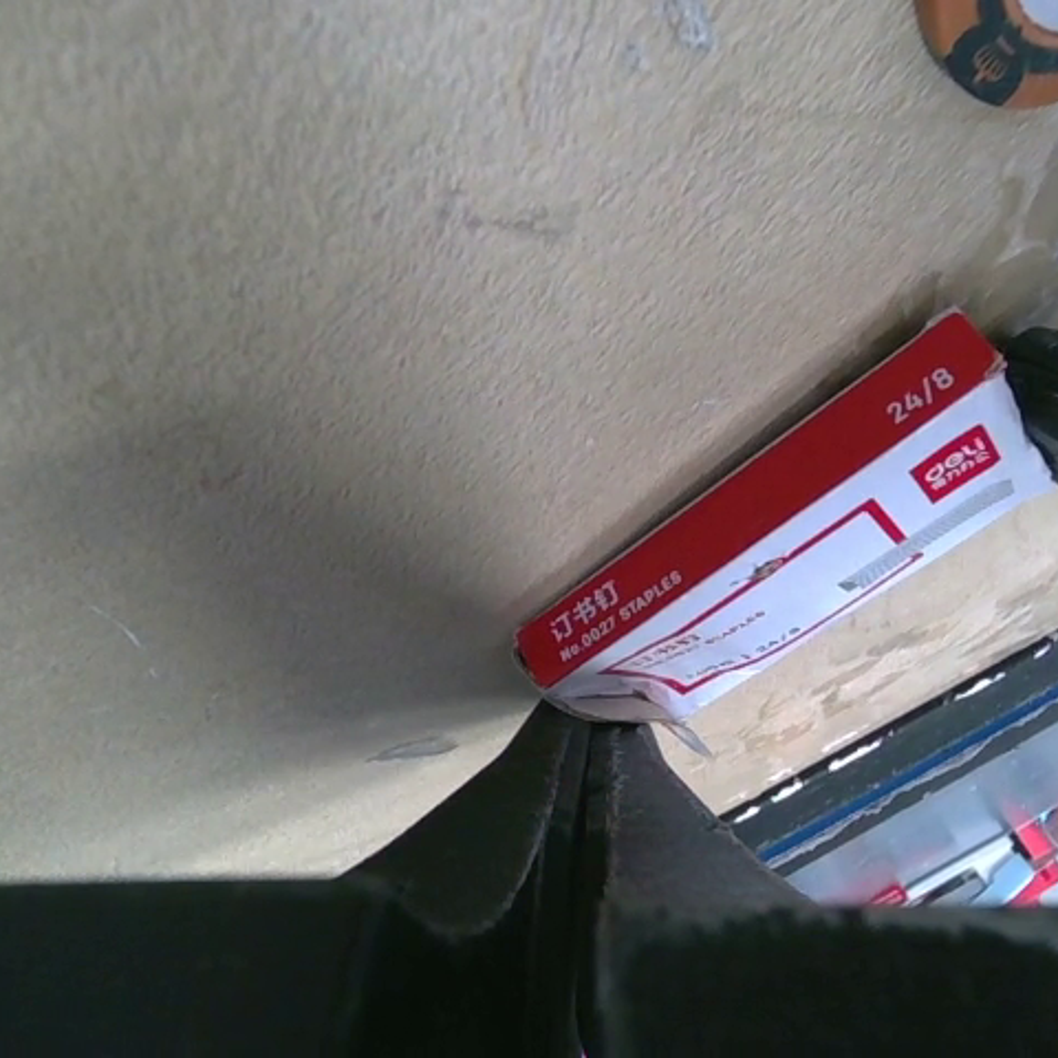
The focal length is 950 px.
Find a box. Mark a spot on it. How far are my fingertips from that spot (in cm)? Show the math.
Where the fingertips would meet: at (596, 693), depth ≈ 14.8 cm
Box: at (902, 468), depth ≈ 11.2 cm
Forward = object depth - fingertip depth = 11.2 - 14.8 = -3.6 cm
Right of the fingertips ≈ 3.8 cm
Down from the fingertips ≈ -3.2 cm
Distance = √(forward² + right² + down²) = √((-3.6)² + 3.8² + (-3.2)²) = 6.1 cm
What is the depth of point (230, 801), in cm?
12.6
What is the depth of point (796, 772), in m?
0.276
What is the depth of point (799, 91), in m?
0.077
